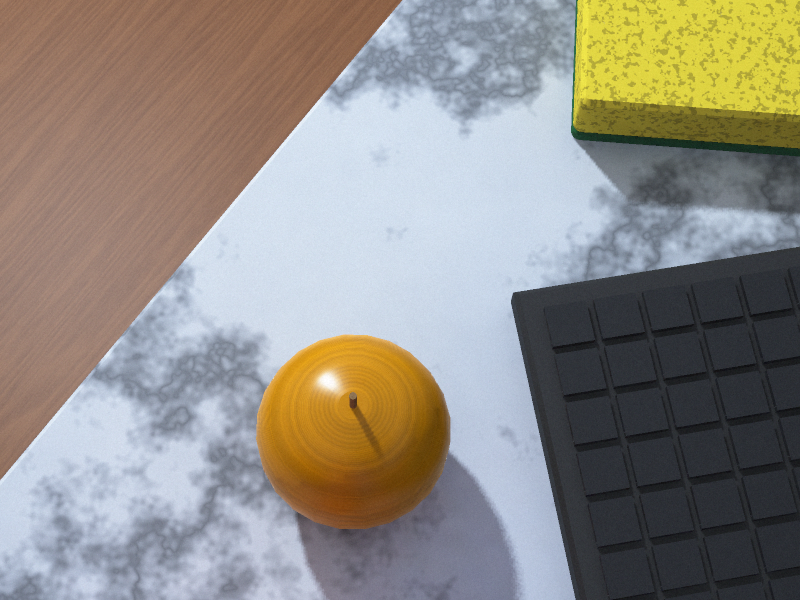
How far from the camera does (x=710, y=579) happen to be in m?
0.564

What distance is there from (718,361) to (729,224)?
0.066m

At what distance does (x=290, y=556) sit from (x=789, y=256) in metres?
0.220

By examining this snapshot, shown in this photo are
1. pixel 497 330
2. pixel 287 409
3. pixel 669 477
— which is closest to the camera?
pixel 287 409

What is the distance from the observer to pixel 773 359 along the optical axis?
59.1 centimetres

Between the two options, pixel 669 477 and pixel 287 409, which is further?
pixel 669 477

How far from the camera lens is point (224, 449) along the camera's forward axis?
0.591m

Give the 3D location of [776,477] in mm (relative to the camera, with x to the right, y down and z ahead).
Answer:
(136, 64, 574)

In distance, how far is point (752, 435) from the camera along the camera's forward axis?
0.580 m

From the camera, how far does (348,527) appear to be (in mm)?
552

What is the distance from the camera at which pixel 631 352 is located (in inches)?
23.24

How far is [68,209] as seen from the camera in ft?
4.757

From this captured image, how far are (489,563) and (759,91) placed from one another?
209 mm

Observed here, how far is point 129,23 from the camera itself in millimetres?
1521

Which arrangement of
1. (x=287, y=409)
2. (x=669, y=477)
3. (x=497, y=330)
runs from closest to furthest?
(x=287, y=409), (x=669, y=477), (x=497, y=330)

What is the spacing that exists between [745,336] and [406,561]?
5.94 inches

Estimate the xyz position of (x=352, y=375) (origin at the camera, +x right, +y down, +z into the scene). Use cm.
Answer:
(-1.6, 2.5, 53.8)

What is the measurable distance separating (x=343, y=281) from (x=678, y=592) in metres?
0.172

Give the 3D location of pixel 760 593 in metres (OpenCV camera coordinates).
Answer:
(0.126, 0.103, 0.559)

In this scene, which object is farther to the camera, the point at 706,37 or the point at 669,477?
the point at 706,37

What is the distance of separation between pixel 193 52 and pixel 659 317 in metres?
0.991

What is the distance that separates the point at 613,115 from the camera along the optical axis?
618 mm
